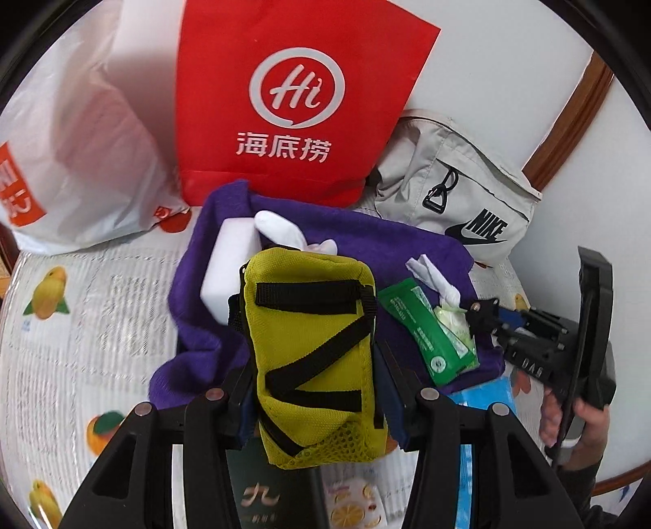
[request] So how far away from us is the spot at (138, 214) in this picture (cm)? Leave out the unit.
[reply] 20.3
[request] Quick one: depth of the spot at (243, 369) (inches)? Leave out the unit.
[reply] 3.6
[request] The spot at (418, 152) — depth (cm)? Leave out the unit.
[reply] 26.3
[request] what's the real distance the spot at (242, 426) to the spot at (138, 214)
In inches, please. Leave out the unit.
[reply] 9.6
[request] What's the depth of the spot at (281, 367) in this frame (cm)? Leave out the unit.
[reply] 9.1
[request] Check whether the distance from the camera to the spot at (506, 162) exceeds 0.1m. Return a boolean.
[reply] true
